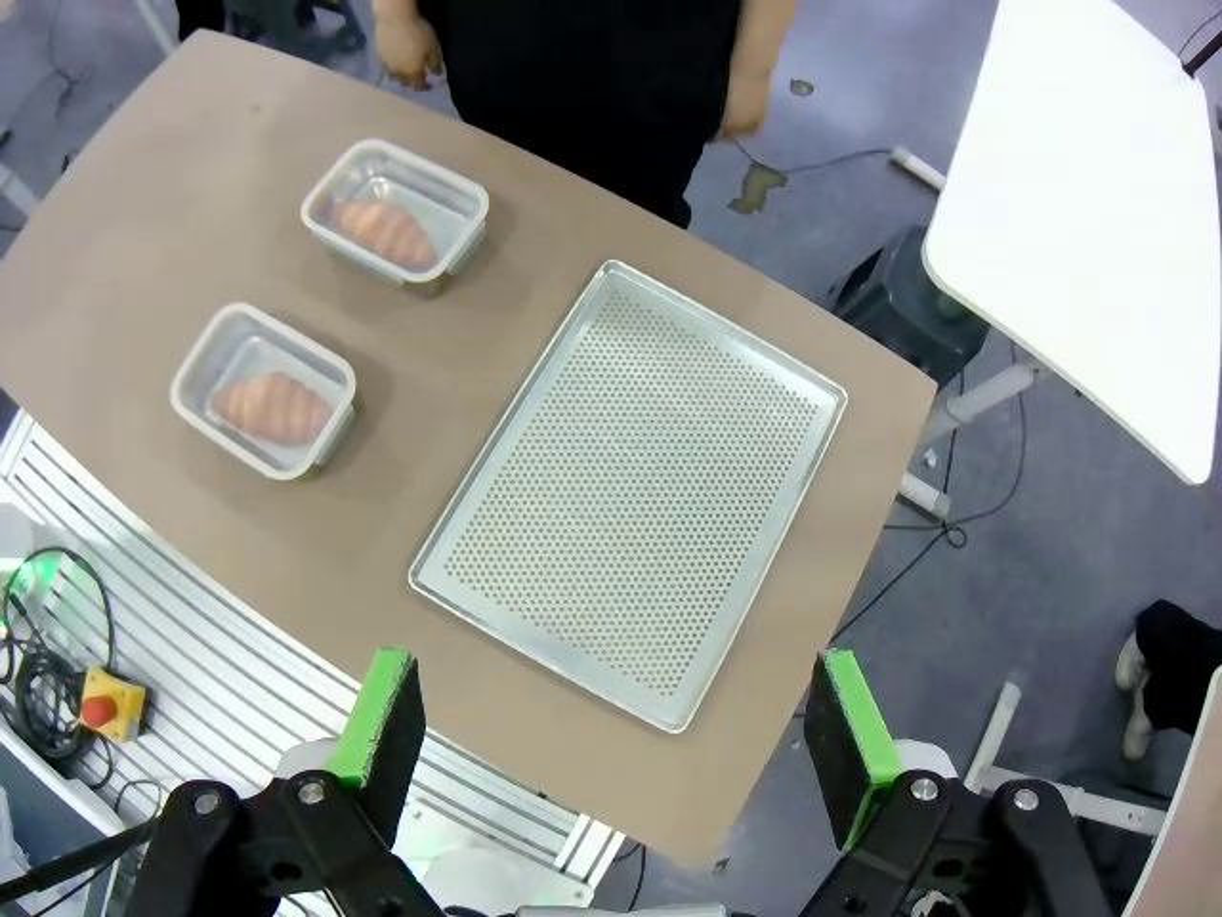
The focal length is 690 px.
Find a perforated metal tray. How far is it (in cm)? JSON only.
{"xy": [608, 535], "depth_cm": 67.7}
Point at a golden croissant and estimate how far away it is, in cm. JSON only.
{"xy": [270, 405], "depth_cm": 63.9}
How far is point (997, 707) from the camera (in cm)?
153.3
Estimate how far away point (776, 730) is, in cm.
64.9
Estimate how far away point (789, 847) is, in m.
1.470
